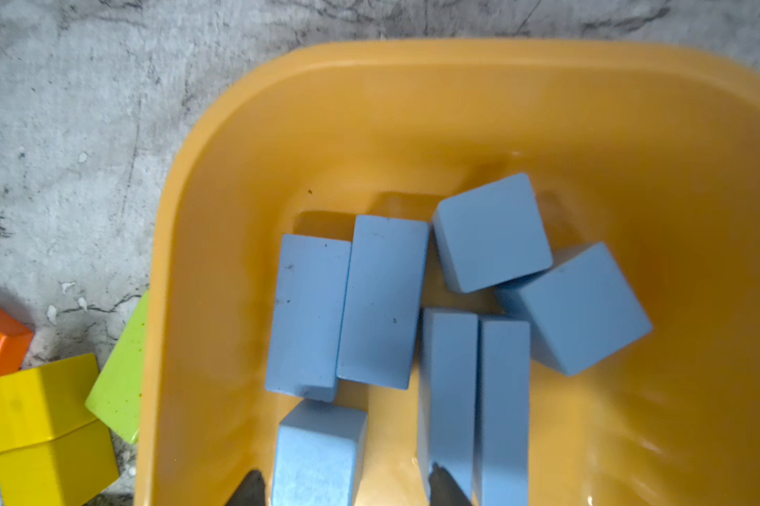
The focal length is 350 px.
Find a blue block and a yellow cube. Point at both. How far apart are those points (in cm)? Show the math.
Blue block: pixel (390, 242), depth ≈ 13.3 cm
Yellow cube: pixel (52, 475), depth ≈ 14.7 cm
Difference across the image ≈ 16.6 cm
Depth difference = 14.7 − 13.3 = 1.4 cm
Total distance = √(difference across the image² + depth difference²) = √(16.6² + 1.4²) = 16.7 cm
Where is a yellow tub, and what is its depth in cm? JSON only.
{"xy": [697, 445], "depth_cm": 10.4}
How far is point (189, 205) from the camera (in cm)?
9.9
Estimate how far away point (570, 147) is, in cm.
11.2
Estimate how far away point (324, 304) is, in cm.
13.8
